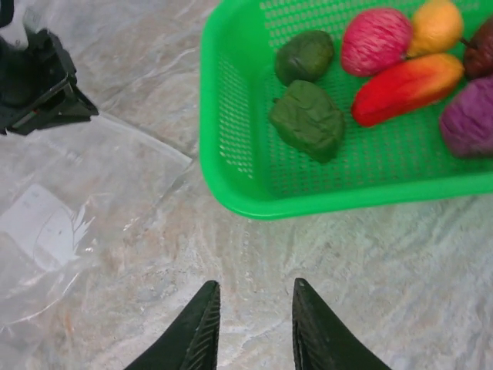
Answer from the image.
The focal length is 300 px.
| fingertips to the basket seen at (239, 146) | 248 millimetres |
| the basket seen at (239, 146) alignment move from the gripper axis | left by 16 millimetres, down by 34 millimetres |
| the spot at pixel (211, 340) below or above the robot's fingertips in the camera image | below |
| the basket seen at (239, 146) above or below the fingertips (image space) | above |
